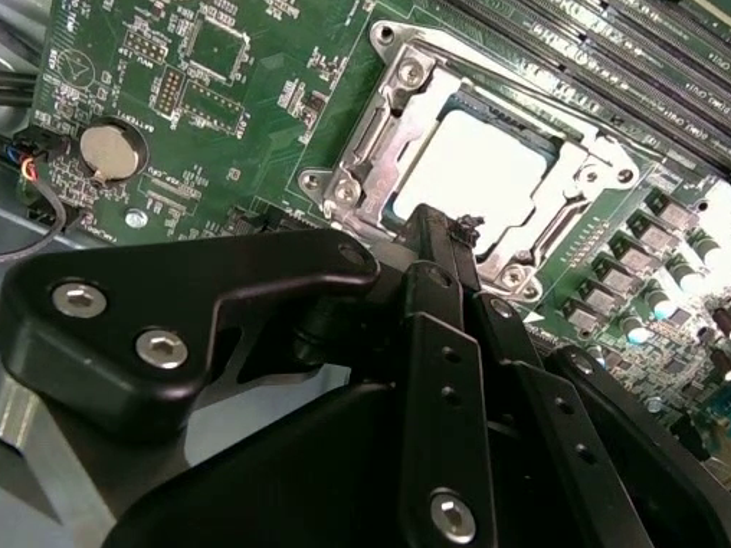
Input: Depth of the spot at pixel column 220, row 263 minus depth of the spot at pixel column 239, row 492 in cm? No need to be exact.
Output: 3
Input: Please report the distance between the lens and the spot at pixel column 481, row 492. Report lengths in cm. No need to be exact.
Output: 7
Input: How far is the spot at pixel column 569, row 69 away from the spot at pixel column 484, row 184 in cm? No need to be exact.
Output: 4
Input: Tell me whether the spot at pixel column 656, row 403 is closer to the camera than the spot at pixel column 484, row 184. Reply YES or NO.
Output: NO
